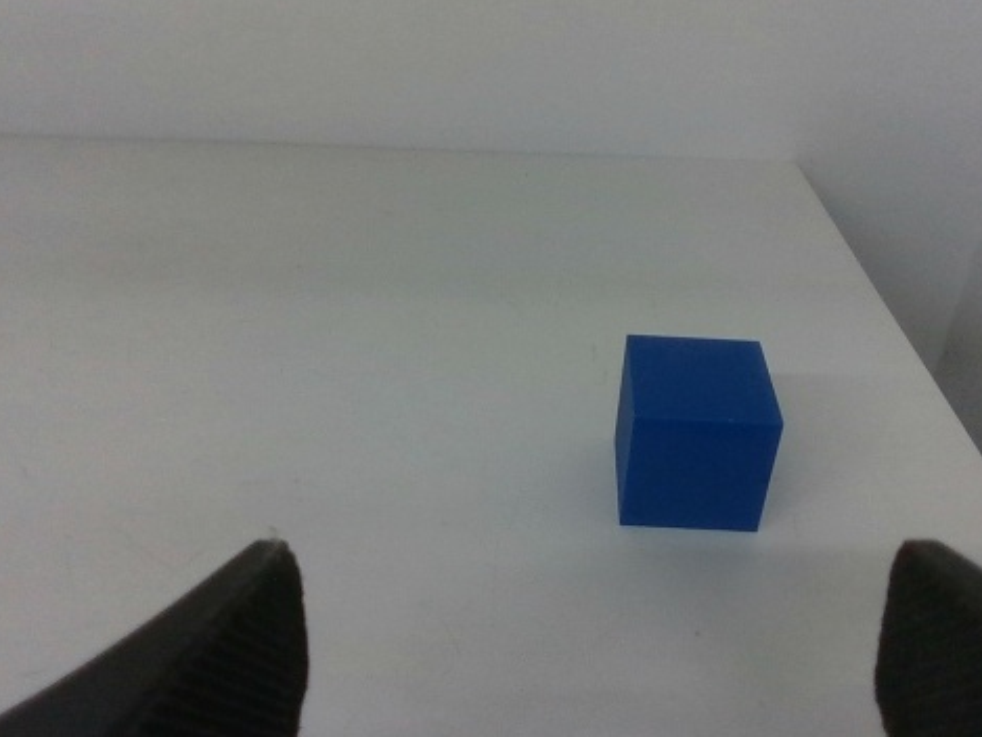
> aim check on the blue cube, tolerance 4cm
nope
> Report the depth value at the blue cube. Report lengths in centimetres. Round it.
31
